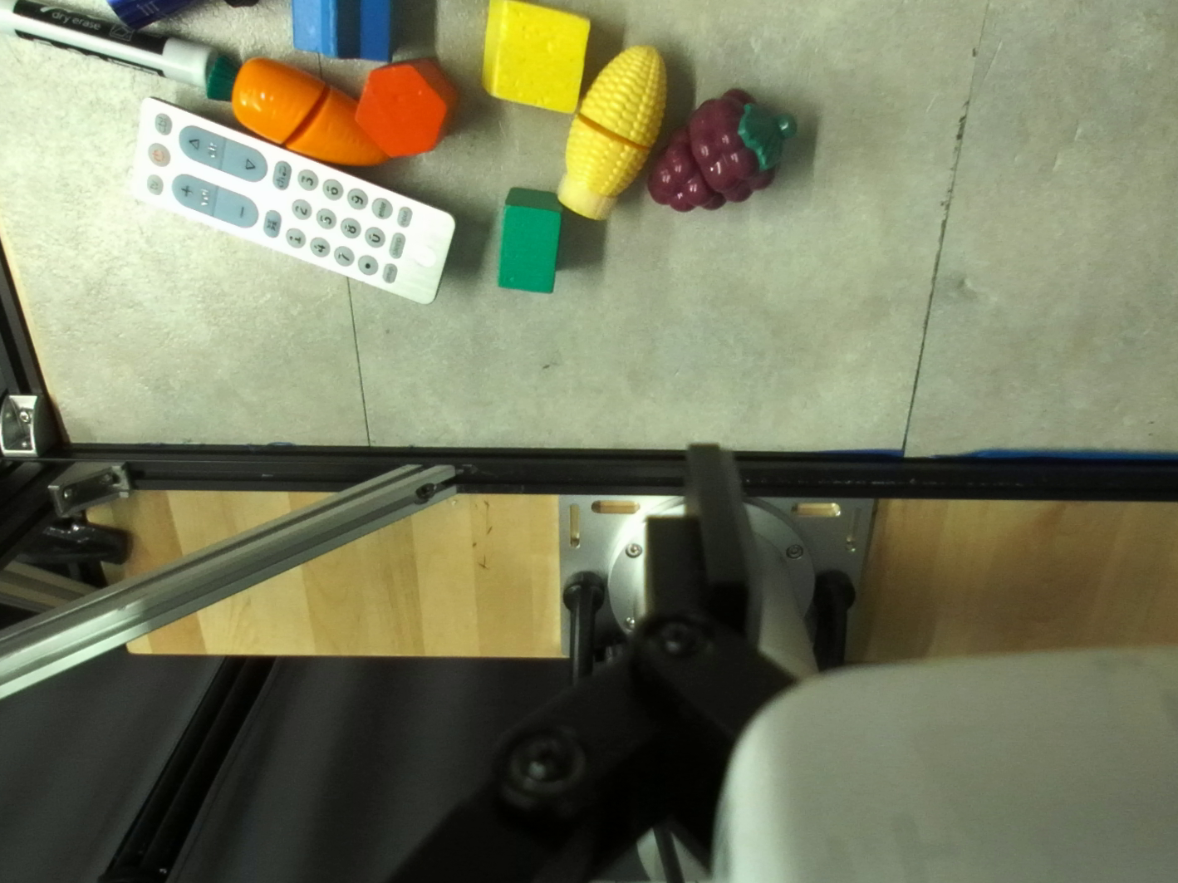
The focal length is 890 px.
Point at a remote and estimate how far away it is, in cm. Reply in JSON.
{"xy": [214, 175], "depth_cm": 41.7}
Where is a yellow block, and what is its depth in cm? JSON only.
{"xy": [536, 38], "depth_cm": 38.2}
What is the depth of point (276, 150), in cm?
40.9
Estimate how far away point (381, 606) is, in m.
0.567
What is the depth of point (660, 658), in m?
0.103
